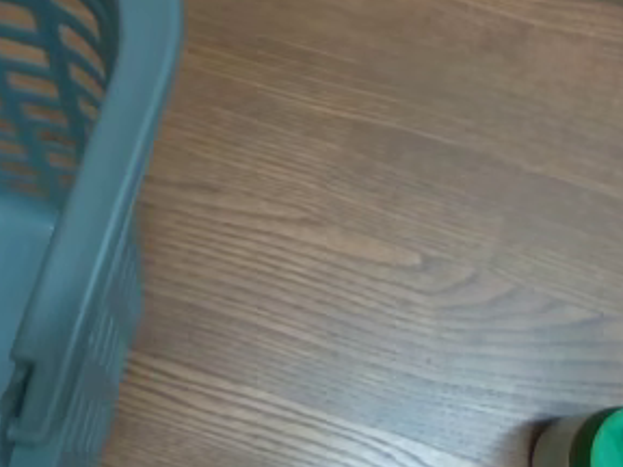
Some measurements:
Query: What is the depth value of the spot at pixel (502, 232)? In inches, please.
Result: Close to 19.4 in.
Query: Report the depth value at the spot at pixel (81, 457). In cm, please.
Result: Estimated at 34.2 cm.
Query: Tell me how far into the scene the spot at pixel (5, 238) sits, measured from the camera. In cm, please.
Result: The camera is 43.3 cm from the spot at pixel (5, 238).
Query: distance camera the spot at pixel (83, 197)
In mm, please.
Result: 181 mm or so.
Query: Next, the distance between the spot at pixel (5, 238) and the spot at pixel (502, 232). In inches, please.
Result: The distance is about 12.9 in.
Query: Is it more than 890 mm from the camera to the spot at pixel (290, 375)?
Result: No.
